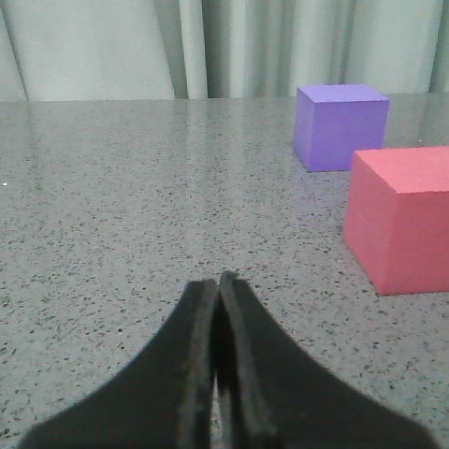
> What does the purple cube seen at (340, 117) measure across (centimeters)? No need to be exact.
8 cm.
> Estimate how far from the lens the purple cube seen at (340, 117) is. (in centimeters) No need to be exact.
37 cm.
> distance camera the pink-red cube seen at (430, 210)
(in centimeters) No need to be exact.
22 cm.
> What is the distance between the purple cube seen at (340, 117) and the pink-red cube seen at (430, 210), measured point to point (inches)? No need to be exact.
6 in.
